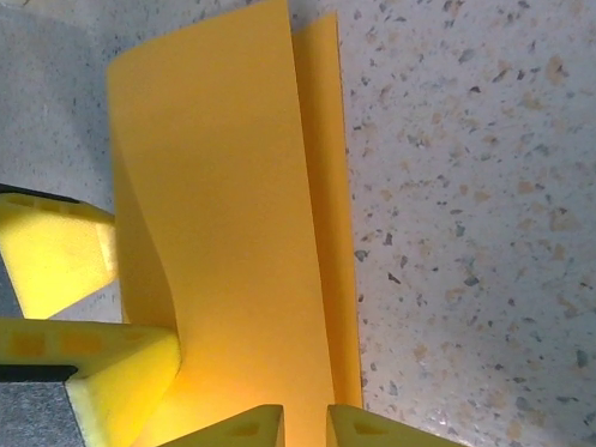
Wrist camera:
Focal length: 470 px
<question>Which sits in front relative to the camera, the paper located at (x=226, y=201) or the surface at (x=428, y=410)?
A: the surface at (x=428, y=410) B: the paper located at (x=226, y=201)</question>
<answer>A</answer>
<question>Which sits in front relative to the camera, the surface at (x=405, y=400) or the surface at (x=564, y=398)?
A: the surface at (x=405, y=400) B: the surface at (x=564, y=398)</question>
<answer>B</answer>
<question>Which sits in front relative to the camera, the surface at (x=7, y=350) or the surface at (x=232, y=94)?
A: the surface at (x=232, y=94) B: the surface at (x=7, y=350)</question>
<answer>B</answer>
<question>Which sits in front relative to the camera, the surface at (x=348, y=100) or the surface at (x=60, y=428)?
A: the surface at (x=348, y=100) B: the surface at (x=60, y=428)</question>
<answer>B</answer>
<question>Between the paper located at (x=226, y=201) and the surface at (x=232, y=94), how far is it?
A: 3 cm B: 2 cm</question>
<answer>A</answer>
